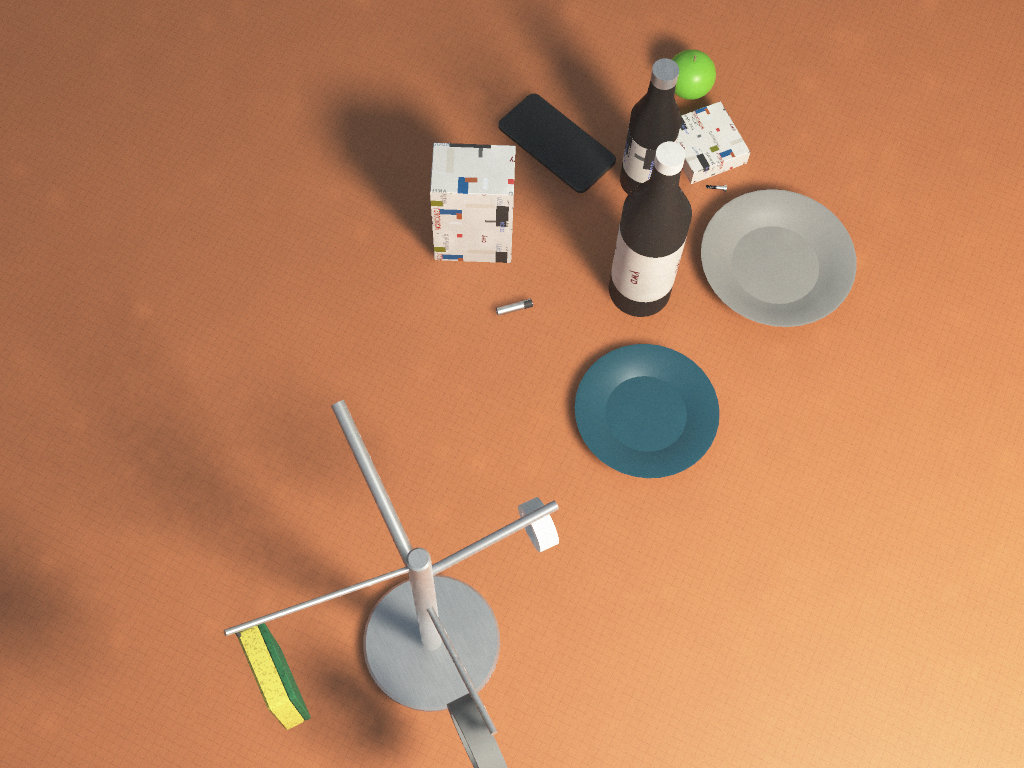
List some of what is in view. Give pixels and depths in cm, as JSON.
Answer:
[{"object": "plate", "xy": [647, 411], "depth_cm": 159.6}]

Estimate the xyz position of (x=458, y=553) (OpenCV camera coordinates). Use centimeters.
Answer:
(-4.8, 15.3, 123.0)

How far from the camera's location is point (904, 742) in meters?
1.455

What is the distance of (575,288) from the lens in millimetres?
1662

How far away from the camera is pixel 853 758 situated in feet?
4.750

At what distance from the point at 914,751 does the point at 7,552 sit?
101.5 centimetres

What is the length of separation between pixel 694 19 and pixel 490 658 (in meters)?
0.902

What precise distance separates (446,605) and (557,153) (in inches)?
23.60

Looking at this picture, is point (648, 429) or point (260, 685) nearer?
point (260, 685)

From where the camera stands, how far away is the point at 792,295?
1659 millimetres

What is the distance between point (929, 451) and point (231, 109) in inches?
38.05

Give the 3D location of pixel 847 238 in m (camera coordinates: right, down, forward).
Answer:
(0.411, -0.178, 1.669)

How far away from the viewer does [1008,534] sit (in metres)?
1.549

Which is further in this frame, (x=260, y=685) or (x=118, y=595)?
(x=118, y=595)

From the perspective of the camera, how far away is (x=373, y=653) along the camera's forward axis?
4.817ft

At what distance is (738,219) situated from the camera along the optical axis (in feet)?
5.543

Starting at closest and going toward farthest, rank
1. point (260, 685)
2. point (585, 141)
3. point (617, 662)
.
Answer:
1. point (260, 685)
2. point (617, 662)
3. point (585, 141)

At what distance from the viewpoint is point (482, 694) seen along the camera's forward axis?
4.813ft
